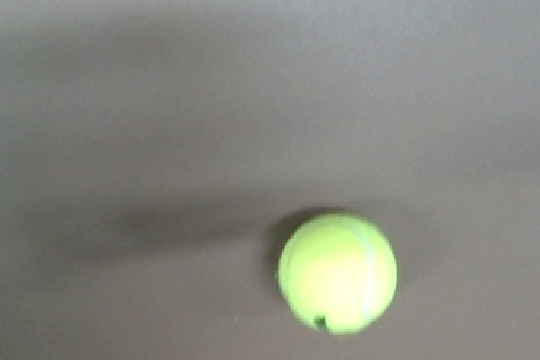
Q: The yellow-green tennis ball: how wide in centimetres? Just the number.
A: 6.5
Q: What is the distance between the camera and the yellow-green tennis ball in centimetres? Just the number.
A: 30.3
